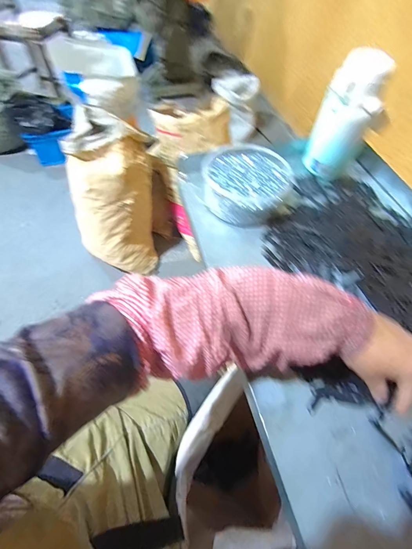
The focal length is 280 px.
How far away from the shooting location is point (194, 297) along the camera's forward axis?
0.918 feet

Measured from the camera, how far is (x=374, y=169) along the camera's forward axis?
0.573 metres

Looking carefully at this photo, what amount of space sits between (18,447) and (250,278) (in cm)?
22.7

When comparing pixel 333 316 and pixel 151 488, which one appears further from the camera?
pixel 151 488

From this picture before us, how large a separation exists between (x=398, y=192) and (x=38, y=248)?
170.7 centimetres

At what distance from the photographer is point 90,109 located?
1123 millimetres

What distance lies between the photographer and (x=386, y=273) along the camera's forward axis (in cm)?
42.6

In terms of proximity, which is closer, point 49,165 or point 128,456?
point 128,456

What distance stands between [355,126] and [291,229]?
0.684ft

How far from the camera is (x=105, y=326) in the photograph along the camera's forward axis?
0.241 metres

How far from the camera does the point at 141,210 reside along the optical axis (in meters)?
1.194

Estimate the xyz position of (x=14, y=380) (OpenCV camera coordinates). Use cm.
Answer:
(-12.5, 6.9, 18.5)

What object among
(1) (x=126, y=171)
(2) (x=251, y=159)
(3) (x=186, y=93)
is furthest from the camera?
(3) (x=186, y=93)

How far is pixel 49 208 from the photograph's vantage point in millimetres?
1634

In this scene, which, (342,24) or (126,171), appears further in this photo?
(342,24)

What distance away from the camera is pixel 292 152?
0.625 m

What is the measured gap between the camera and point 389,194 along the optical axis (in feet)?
1.798

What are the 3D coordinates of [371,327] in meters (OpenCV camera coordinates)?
(0.166, 0.053, 0.282)

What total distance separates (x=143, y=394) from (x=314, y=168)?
1.874ft

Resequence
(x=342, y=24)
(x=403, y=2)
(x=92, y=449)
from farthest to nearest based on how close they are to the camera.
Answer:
(x=342, y=24), (x=403, y=2), (x=92, y=449)

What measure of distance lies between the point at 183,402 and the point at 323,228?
0.431 meters

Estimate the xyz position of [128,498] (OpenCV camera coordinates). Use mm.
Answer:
(-112, 325, 411)

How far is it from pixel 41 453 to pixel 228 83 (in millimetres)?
2389
